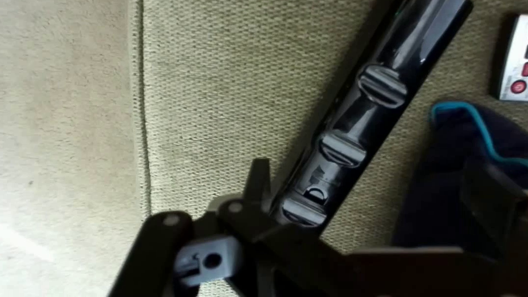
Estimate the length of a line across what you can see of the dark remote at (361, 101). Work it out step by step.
Physical size ≈ 3.9 cm
Opposite edges: (341, 88), (395, 124)
Size in the image = sqrt((395 - 341)^2 + (124 - 88)^2) = 65 px
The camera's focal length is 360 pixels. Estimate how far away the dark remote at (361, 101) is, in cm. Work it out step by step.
Depth = focal length * physical size / size in the image = 360 * 3.9 / 65 = 21.6 cm
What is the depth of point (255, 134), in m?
0.243
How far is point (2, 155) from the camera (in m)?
0.804
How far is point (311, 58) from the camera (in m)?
0.224
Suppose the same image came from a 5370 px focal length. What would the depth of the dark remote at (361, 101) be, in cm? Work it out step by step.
Depth = focal length * physical size / size in the image = 5370 * 3.9 / 65 = 322.2 cm
